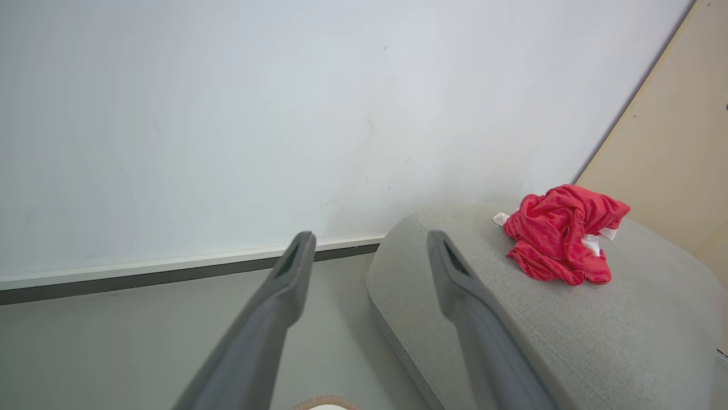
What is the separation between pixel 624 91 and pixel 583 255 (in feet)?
4.336

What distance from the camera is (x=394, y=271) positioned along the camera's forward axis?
0.582 meters

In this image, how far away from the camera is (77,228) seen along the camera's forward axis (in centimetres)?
48.7

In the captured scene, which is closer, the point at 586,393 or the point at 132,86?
the point at 586,393

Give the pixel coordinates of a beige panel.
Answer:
(677, 142)

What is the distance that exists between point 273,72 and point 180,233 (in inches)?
15.54

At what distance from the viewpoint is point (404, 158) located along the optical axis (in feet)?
2.632

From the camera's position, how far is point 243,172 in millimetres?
592

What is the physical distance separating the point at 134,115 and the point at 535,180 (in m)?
1.459

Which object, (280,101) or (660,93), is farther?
(660,93)

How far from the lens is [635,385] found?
33.0cm

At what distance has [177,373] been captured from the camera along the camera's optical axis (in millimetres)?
495

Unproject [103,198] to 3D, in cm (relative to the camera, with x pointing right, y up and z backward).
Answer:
(-48.1, 3.3, -48.5)

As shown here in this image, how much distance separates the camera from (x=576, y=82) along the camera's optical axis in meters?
0.985

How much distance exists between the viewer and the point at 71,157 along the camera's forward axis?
0.426 metres

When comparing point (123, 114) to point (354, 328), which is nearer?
point (123, 114)

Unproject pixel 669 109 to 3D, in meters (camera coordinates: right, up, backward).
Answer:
(1.197, 0.425, -1.028)

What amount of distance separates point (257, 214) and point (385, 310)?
37.6 centimetres
